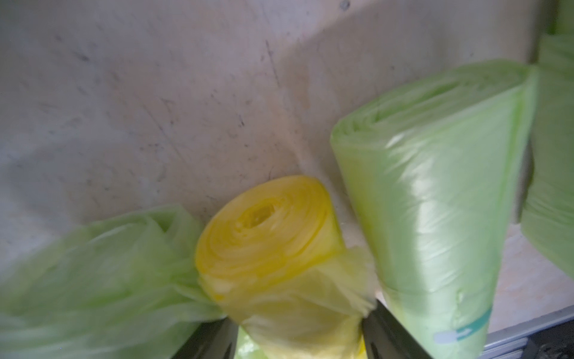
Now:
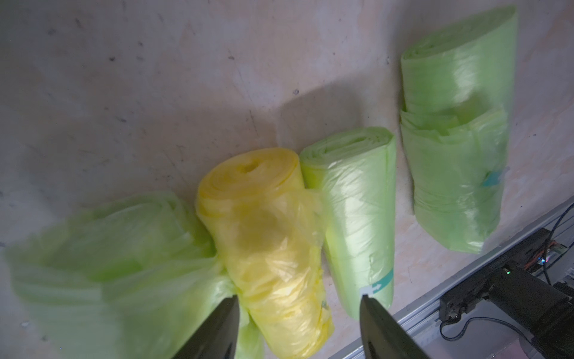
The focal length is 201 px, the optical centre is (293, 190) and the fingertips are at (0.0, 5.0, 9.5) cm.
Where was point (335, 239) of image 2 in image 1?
[396, 265]
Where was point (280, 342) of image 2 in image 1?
out of view
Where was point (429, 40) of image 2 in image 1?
out of view
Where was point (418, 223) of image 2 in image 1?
[524, 236]
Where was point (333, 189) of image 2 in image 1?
[397, 185]
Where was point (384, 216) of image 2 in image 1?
[491, 228]
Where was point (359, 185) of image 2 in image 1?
[450, 176]
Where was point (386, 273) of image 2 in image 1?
[481, 315]
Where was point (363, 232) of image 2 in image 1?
[449, 257]
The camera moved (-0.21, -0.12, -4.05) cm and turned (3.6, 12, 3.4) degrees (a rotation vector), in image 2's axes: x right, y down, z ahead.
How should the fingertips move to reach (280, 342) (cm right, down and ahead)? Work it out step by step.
Match in image 1: out of view, so can't triangulate
Depth ≈ 11.4 cm
Right of the camera ≈ -0.8 cm
Down from the camera ≈ 8.0 cm
From the fingertips = (right, down, depth) − fingertips = (-0.8, 8.0, 11.4) − (0.0, 5.0, 9.5) = (-0.8, 3.0, 1.9) cm
Between the fingers? no
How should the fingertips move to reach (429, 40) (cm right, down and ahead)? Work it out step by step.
Match in image 1: out of view, so can't triangulate
Depth ≈ 11.4 cm
Right of the camera ≈ 7.7 cm
Down from the camera ≈ -8.0 cm
From the fingertips = (right, down, depth) − fingertips = (7.7, -8.0, 11.4) − (0.0, 5.0, 9.5) = (7.7, -13.0, 1.9) cm
Between the fingers? no
